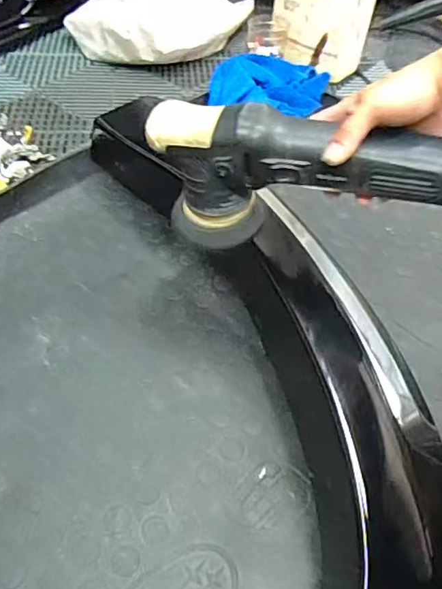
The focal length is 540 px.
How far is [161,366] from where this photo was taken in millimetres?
606

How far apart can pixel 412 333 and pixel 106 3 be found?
0.903 m

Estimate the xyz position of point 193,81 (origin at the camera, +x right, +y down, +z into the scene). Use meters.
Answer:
(-0.052, -0.407, 1.019)

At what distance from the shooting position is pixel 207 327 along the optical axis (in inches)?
25.49

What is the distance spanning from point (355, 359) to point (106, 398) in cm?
25.9

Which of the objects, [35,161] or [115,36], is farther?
[115,36]

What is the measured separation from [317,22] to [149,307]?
66.6 cm

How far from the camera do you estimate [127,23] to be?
1097 millimetres

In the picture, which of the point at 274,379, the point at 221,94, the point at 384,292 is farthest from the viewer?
the point at 221,94

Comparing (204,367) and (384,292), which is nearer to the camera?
(204,367)

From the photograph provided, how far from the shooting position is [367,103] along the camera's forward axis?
1.488 ft

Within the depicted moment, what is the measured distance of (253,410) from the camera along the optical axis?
0.583 metres

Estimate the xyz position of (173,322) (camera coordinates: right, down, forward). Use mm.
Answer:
(-57, 33, 648)

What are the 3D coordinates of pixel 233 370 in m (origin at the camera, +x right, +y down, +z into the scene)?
(0.014, 0.084, 0.611)

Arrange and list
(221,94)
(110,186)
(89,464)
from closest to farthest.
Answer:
(89,464) → (110,186) → (221,94)

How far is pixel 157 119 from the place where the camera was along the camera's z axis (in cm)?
51.7

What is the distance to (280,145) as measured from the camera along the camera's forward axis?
1.604 ft

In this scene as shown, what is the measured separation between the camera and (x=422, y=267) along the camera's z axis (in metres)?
0.746

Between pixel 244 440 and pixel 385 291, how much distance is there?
286 mm

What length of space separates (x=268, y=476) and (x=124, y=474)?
138 millimetres

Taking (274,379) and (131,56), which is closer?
(274,379)

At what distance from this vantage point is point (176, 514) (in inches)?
19.90

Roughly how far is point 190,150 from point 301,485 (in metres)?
0.339
